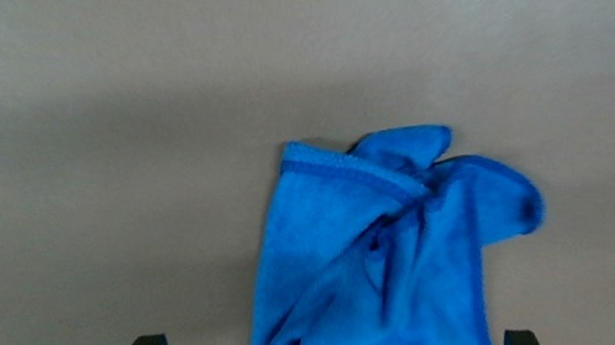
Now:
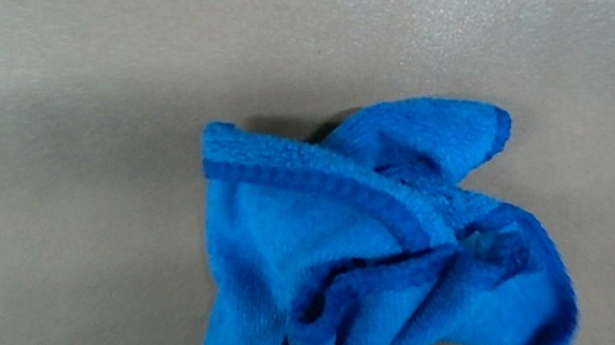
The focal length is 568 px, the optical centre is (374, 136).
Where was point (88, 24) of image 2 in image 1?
[233, 92]
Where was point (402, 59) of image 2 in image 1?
[416, 116]
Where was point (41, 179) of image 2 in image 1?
[199, 182]
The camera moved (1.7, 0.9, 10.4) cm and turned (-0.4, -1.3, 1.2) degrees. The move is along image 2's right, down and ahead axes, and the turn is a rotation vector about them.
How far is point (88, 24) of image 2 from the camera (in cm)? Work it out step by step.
Match in image 1: (233, 92)
Lens distortion: small
Without the rotation = (233, 92) rotated by (0.4, 1.3, -1.2) degrees = (246, 91)
Parallax in x = 246 - 88 = 158 px
Pixels from centre = 246 - 374 = -128 px
Depth = (focal length · move right - pixels from centre · move ahead) / parallax = (568 · 1.7 - (-128) · 10.4) / 158 = (965.6 - (-1331.2)) / 158 = 2296.8 / 158 = 14.5 cm
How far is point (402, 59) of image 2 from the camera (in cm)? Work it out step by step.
Match in image 1: (416, 116)
Lens distortion: small
Without the rotation = (416, 116) rotated by (0.4, 1.3, -1.2) degrees = (429, 111)
Parallax in y = 111 - 59 = 52 px
Pixels from centre = 111 - 136 = -25 px
Depth = (focal length · move down - pixels from centre · move ahead) / parallax = (568 · 0.9 - (-25) · 10.4) / 52 = (511.2 - (-260)) / 52 = 771.2 / 52 = 14.8 cm
